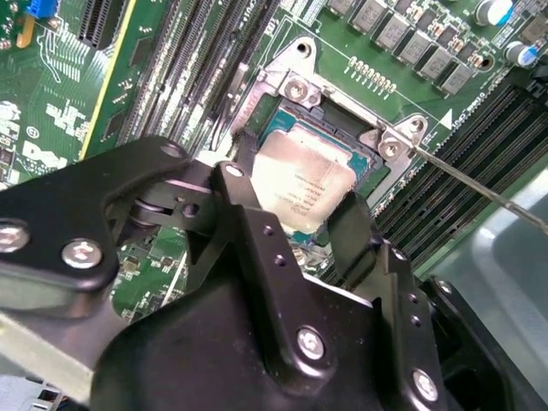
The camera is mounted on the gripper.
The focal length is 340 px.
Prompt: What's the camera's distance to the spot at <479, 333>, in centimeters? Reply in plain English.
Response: The depth of the spot at <479, 333> is 10.1 centimeters.

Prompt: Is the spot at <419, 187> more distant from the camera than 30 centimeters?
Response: No

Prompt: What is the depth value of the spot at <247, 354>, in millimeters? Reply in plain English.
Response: The camera is separated from the spot at <247, 354> by 64 millimeters.

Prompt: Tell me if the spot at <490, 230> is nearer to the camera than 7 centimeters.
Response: No

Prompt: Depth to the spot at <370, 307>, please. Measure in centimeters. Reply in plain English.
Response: Relative to the camera, the spot at <370, 307> sits at a depth of 9.4 centimeters.

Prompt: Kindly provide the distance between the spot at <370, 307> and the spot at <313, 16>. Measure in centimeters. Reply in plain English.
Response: The Euclidean distance from the spot at <370, 307> to the spot at <313, 16> measures 10.0 centimeters.

